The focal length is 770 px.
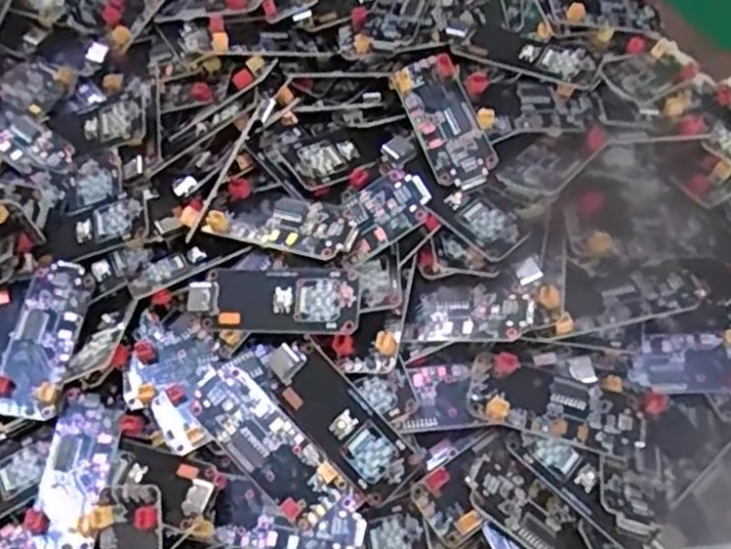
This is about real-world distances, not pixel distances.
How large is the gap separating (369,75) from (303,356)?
106mm

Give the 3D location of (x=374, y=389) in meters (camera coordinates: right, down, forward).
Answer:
(0.003, 0.033, 0.220)

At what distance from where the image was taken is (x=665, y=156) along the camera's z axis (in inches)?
10.19

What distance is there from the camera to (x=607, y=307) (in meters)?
0.229

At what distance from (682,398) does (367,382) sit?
0.331ft

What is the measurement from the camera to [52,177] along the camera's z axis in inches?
10.58

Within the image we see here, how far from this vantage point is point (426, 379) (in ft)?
0.740

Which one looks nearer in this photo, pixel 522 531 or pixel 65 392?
pixel 522 531

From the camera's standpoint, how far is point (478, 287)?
226 mm

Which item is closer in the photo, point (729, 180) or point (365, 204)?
point (365, 204)

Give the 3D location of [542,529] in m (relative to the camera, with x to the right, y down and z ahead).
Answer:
(0.047, 0.068, 0.204)

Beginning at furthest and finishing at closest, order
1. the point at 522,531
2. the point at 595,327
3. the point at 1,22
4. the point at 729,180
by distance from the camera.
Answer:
the point at 1,22
the point at 729,180
the point at 595,327
the point at 522,531

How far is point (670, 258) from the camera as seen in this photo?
237 millimetres

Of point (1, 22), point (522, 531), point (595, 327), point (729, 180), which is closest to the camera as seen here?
point (522, 531)

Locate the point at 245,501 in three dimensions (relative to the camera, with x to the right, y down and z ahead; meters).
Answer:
(-0.034, 0.064, 0.217)

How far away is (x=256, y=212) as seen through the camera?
0.779 ft

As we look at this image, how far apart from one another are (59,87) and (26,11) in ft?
0.106

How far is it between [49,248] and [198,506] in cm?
10.5

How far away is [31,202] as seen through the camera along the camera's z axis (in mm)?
254

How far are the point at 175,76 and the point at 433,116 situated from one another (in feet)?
0.348

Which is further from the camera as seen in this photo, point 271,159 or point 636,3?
point 636,3

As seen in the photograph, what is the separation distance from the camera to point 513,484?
0.209 meters

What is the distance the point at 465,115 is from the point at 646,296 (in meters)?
0.078
